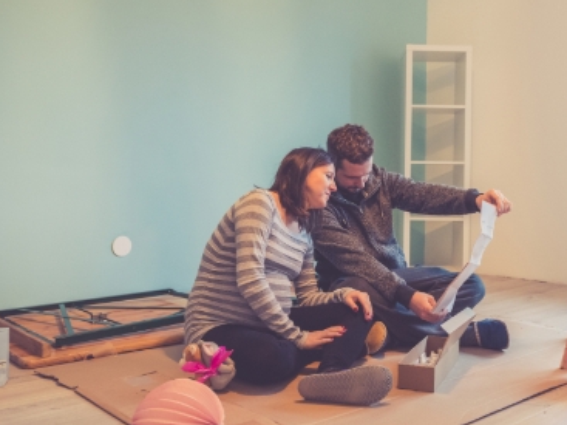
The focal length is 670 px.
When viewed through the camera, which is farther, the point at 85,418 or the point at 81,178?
the point at 81,178

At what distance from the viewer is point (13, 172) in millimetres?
2744

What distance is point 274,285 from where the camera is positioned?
189 centimetres

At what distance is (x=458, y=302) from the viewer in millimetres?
2305

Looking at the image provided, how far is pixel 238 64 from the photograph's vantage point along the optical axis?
3.32 meters

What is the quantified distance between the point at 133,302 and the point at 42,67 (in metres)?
1.04

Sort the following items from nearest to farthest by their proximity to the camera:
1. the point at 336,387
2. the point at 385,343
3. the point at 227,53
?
the point at 336,387
the point at 385,343
the point at 227,53

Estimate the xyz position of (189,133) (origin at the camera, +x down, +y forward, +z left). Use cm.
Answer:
(-37, 319, 44)

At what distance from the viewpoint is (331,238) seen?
2.17 meters

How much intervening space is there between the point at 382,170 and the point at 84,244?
1336 mm

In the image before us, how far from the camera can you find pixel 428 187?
2.32m

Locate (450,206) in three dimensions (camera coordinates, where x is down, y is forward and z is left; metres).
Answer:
(-0.02, 2.25, -0.58)

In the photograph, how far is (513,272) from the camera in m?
3.69

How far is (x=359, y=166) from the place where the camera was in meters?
2.13

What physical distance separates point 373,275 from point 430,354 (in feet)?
1.02

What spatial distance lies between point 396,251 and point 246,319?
0.70 meters

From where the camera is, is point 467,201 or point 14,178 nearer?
point 467,201

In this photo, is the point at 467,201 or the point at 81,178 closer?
the point at 467,201

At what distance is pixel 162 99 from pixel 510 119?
6.34 feet

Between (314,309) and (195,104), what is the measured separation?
1.56m

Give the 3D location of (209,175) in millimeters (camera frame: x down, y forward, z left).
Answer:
(-181, 3267, 353)

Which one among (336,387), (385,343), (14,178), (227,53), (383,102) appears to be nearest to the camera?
(336,387)

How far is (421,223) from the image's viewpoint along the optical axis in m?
4.18
